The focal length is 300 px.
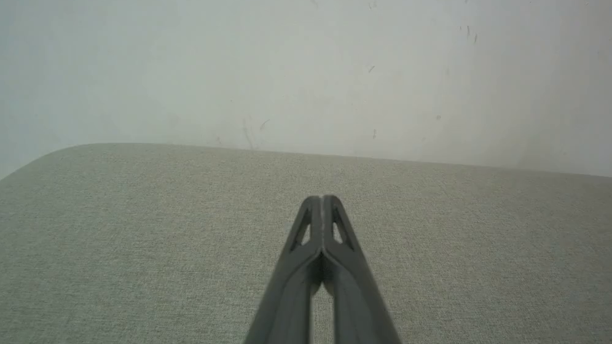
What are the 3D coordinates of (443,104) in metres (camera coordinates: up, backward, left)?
(0.134, -0.576, -0.270)

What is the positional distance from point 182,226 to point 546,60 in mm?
667

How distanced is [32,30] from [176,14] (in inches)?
10.28

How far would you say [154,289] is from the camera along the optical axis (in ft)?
0.821

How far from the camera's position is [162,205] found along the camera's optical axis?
345 millimetres

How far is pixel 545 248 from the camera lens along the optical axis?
30.1 cm

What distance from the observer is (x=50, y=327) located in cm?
22.6

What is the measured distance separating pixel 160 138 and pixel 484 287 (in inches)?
23.98

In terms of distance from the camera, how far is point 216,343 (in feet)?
0.711

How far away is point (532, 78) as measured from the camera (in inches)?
21.37

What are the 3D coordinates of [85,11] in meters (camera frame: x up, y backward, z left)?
(0.269, -0.518, 0.370)

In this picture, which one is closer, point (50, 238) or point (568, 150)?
point (50, 238)

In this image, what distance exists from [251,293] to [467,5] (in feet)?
1.799

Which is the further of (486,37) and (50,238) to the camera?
(486,37)

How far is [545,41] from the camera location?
19.93 inches

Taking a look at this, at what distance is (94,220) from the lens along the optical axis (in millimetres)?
322

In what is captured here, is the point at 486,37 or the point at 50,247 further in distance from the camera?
the point at 486,37

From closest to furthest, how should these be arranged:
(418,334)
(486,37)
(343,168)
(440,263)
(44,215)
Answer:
(418,334), (440,263), (44,215), (343,168), (486,37)

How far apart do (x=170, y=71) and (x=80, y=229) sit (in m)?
0.349

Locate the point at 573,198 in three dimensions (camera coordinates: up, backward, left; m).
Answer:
(-0.039, -0.407, -0.389)

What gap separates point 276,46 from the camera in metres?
0.532

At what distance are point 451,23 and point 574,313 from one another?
46.3 centimetres

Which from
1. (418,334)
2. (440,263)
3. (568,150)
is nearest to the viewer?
(418,334)
